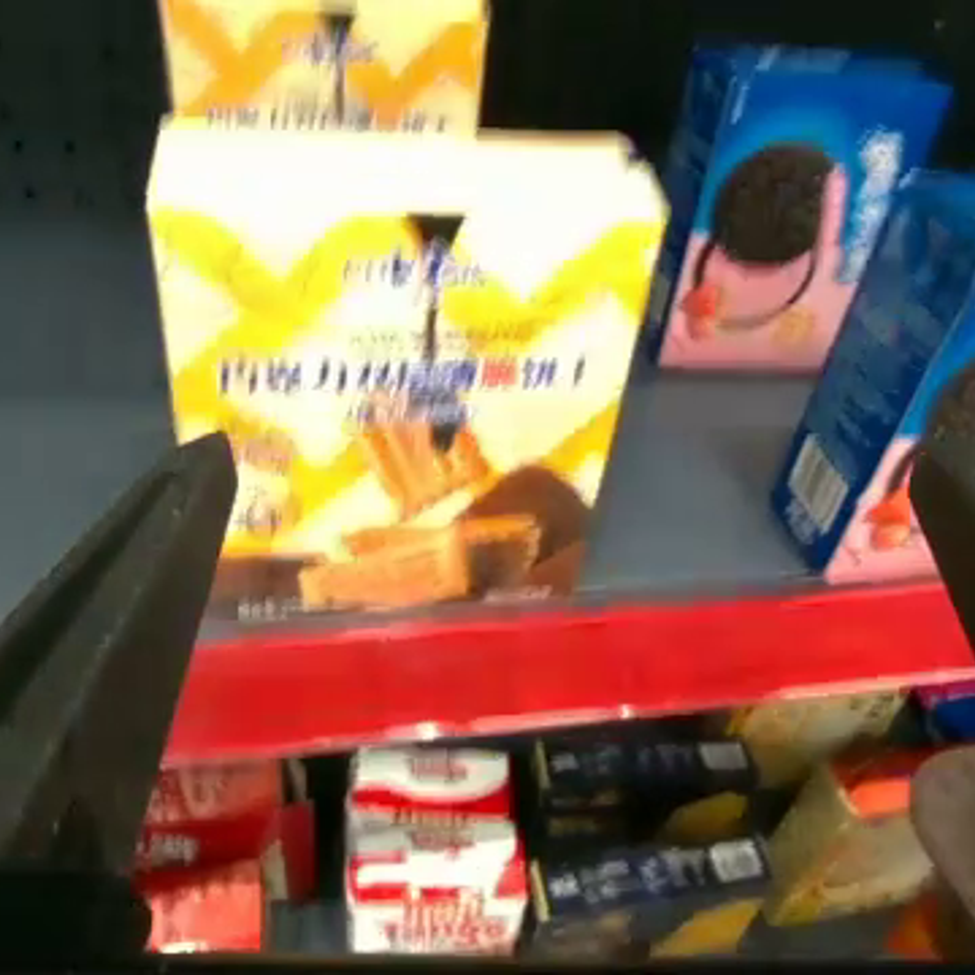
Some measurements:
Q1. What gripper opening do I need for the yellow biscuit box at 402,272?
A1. 11.6 cm

